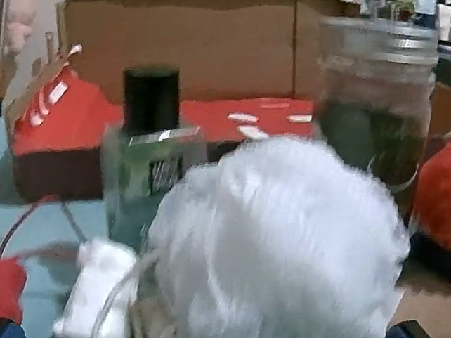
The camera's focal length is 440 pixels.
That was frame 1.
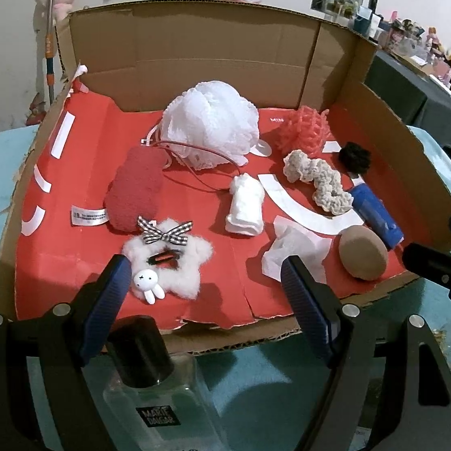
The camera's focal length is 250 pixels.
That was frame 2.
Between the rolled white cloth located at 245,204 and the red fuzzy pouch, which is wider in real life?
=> red fuzzy pouch
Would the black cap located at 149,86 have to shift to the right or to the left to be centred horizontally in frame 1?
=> right
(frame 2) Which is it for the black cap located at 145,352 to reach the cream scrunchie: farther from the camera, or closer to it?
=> farther
